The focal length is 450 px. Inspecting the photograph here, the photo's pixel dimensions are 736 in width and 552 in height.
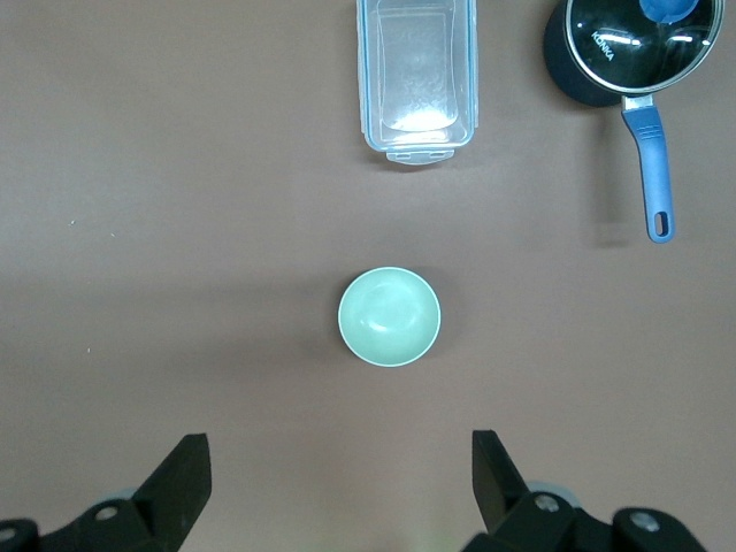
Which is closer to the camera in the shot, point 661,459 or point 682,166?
point 682,166

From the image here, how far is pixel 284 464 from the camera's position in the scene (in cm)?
67.3

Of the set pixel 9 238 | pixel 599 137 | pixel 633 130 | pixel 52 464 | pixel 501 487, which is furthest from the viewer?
pixel 52 464

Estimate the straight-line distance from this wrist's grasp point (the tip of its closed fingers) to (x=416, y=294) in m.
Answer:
0.462

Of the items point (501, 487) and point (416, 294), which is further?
point (416, 294)

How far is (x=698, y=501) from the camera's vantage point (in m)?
0.660

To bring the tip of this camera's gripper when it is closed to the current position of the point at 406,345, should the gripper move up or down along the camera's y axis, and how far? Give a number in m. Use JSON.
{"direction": "down", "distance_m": 0.035}

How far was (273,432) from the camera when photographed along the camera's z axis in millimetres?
666

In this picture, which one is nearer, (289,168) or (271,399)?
(289,168)

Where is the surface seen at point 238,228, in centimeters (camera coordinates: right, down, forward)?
(-18.5, -6.9, 62.2)

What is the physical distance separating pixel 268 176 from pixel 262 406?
0.335 meters

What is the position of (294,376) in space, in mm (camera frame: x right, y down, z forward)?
(-111, 145, 652)

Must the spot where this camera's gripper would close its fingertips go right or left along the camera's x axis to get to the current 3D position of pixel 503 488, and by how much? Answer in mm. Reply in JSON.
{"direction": "right", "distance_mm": 45}

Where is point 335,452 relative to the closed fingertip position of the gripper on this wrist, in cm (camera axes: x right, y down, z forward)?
(-4.3, 20.3, 50.4)

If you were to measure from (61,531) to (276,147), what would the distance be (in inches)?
21.84

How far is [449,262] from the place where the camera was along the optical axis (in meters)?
0.622

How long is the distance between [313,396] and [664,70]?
1.984 ft

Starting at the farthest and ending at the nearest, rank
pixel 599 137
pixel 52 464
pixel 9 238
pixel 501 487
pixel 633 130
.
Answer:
pixel 52 464 > pixel 9 238 > pixel 599 137 > pixel 633 130 > pixel 501 487

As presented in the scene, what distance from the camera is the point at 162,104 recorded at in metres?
0.601

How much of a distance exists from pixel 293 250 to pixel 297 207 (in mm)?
59

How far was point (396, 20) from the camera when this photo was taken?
0.519 metres

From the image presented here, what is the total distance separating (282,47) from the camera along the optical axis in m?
0.585

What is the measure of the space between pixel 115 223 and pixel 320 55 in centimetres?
36.9

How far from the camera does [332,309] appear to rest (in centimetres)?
63.6

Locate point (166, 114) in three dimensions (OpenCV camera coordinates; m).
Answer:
(-0.279, -0.223, 0.603)

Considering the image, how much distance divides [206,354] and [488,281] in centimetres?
42.1

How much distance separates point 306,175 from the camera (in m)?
0.609
